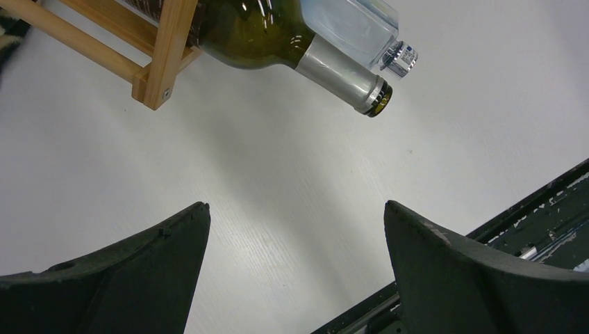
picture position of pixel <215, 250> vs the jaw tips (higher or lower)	lower
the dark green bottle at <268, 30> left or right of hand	left
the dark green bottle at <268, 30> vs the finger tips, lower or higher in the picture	higher
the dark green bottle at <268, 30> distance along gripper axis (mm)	108
